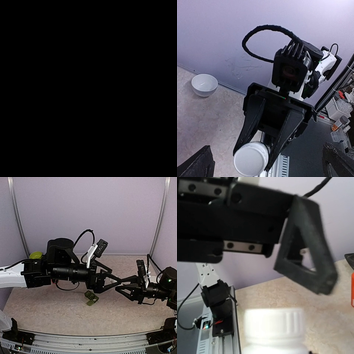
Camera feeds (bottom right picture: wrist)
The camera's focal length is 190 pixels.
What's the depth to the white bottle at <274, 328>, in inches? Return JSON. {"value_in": 2.9}
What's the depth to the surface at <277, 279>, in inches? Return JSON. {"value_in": 32.4}
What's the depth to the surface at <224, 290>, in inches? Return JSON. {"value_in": 22.5}
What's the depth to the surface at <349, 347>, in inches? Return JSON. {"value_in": 16.5}
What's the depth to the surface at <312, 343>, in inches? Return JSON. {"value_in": 18.1}
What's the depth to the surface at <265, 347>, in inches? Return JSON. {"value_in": 2.9}
